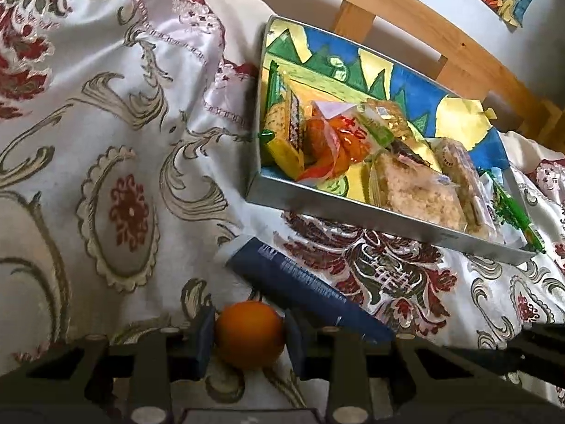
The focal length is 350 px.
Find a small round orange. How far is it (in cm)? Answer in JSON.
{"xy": [249, 340], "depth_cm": 13.8}
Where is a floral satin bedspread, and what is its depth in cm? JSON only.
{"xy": [16, 198], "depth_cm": 11.4}
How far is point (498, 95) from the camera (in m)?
0.459
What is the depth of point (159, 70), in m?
0.248
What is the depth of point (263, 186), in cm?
23.5
